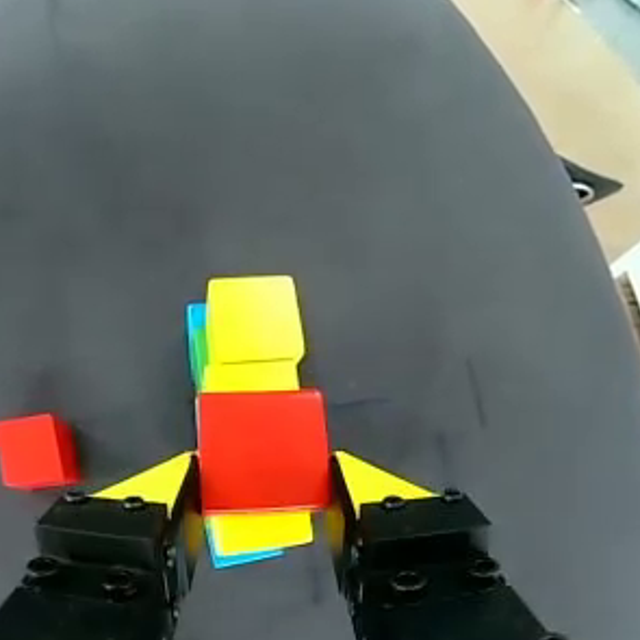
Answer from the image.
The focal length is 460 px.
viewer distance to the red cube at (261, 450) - 0.109 meters
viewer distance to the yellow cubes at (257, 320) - 0.153 meters
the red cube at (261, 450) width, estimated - 0.032 meters
